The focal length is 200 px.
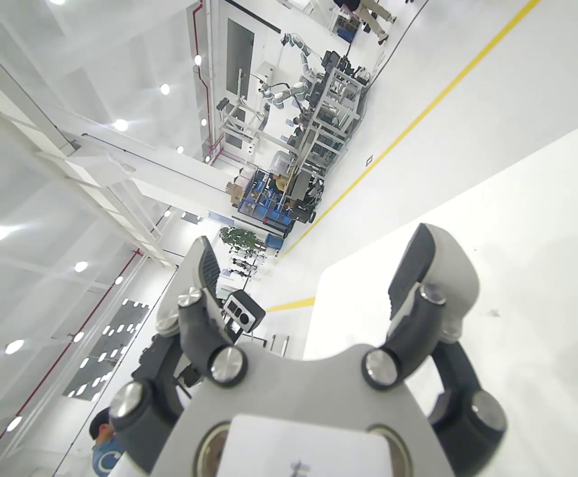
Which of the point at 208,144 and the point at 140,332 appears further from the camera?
the point at 208,144

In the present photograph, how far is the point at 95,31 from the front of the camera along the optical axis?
320.8 centimetres

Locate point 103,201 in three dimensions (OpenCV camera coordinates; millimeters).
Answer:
(-4630, -489, 4582)

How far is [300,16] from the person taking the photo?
5031 millimetres

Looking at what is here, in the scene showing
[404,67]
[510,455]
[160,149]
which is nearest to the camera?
[510,455]

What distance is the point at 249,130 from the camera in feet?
14.591

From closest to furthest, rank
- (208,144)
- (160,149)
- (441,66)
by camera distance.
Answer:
(441,66) → (160,149) → (208,144)

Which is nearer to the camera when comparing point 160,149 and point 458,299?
point 458,299

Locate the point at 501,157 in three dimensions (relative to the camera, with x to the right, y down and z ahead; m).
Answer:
(0.976, -0.328, 1.009)

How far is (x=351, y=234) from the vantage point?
2.201 meters

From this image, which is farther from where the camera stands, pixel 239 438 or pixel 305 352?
pixel 305 352

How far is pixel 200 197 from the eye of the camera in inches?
207.40

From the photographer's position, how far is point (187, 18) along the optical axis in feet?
15.407

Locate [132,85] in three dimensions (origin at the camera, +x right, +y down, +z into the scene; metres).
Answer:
(-3.722, -2.961, 4.314)

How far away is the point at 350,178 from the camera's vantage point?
9.634ft

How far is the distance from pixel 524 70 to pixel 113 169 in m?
6.028

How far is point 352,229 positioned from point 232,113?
11.761 ft

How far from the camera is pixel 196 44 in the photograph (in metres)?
5.066

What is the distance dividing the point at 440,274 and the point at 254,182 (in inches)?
214.18

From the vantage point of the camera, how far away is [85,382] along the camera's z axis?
16.105ft

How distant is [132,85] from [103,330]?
6.118 metres

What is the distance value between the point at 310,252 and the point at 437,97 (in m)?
2.429

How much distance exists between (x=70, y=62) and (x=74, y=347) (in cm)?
623.0
